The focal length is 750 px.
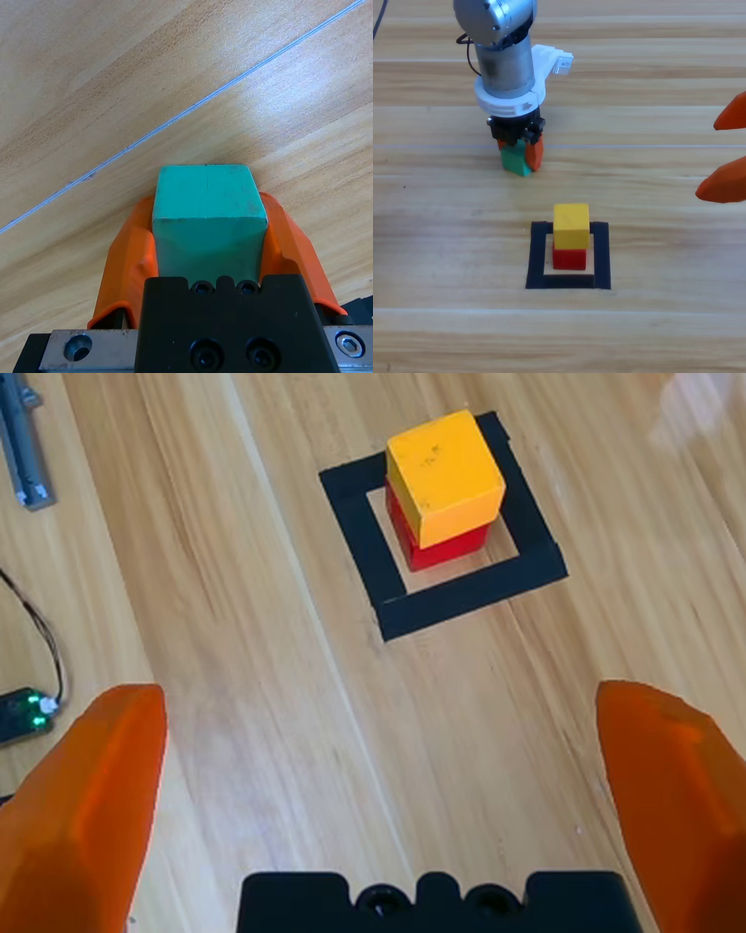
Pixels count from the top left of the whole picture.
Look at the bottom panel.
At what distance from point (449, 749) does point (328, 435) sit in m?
0.184

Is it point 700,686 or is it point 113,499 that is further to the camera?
point 113,499

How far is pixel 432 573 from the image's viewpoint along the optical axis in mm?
398

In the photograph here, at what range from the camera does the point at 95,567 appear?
404mm

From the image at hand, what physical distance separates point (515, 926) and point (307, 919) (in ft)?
0.069

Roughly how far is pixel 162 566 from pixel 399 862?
19.9 cm

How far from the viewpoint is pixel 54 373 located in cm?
43.1

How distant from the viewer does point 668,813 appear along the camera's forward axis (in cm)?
11.8

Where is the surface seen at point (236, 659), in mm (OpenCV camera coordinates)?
(-71, 4, 390)

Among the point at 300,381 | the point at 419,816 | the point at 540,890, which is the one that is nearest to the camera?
the point at 540,890

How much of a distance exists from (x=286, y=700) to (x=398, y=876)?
0.104 meters

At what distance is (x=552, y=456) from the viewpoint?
0.411m

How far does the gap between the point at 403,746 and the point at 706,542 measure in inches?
7.52

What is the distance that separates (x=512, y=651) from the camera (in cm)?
38.7

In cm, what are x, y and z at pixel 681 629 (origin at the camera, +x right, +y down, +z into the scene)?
(15.7, -1.2, 38.7)

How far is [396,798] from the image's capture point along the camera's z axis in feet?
1.222

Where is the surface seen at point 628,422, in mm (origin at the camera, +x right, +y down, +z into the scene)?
(139, -126, 414)

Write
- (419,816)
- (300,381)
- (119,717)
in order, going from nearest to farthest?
(119,717) → (419,816) → (300,381)

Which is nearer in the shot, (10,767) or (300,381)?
(10,767)

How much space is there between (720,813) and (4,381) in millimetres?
440

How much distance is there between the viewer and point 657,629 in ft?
1.272

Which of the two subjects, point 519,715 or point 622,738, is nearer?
point 622,738

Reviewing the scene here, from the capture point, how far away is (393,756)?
14.85 inches
